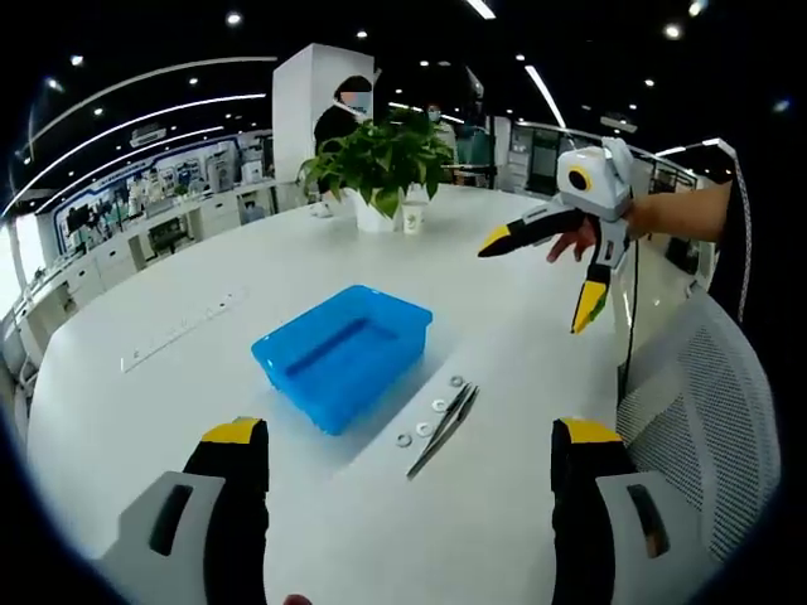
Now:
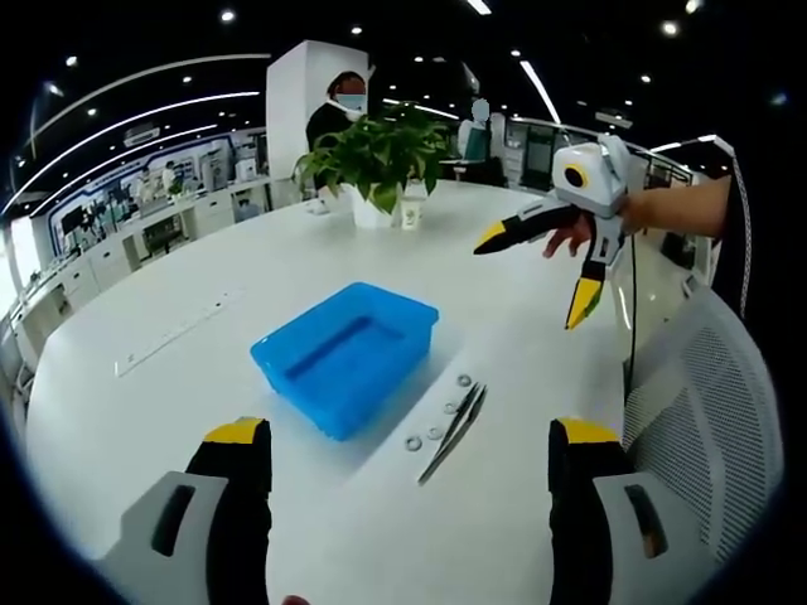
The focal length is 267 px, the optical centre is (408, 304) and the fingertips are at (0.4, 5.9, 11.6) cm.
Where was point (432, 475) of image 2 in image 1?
[420, 471]
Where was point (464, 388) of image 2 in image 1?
[456, 389]
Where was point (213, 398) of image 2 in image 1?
[215, 395]
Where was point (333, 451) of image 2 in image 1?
[328, 447]
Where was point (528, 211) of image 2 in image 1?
[533, 215]
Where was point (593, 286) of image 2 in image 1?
[598, 290]
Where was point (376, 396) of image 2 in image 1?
[370, 393]
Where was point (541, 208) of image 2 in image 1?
[545, 212]
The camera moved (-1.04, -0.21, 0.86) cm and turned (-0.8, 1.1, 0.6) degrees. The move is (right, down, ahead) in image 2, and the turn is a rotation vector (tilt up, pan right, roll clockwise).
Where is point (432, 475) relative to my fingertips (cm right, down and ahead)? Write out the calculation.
Same point in image 1: (420, 471)
Lens distortion: noticeable, but triangulation still works here
Without the rotation = (420, 471) rotated by (0.8, -1.1, -0.6) degrees = (416, 466)
Parallax in x = 416 - 432 = -16 px
Pixels from centre = 416 - 408 = 8 px
Depth = (focal length × move right - pixels from centre × move ahead) / parallax = (267 × (-1.04) - 8 × 0.86) / (-16) = (-277.68 - 6.88) / (-16) = -284.56 / (-16) = 17.8 cm
Right of the camera ≈ 1.9 cm
Down from the camera ≈ 13.5 cm
From the fingertips = (right, down, depth) - fingertips = (1.9, 13.5, 17.8) - (0.4, 5.9, 11.6) = (1.5, 7.6, 6.2) cm
Would the fingertips close on that exact spot? no
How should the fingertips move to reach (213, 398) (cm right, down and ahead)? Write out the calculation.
Same point in image 1: (215, 395)
Lens distortion: too large to triangulate
Depth by eye ≈ 22.4 cm
Right of the camera ≈ -21.6 cm
Down from the camera ≈ 10.5 cm
From the fingertips = (right, down, depth) - fingertips = (-21.6, 10.5, 22.4) - (0.4, 5.9, 11.6) = (-22.0, 4.6, 10.8) cm
Would the fingertips close on that exact spot? no
